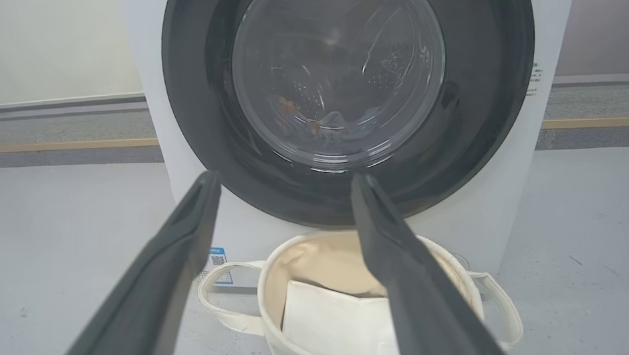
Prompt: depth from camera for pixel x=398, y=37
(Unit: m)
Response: 0.433

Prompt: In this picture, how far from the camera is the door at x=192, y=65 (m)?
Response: 0.444

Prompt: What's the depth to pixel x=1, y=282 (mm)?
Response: 838

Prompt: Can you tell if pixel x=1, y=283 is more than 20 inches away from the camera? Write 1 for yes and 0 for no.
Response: 1

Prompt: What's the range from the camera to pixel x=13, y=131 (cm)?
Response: 151.5

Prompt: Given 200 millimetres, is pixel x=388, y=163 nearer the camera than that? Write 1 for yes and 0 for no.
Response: 0

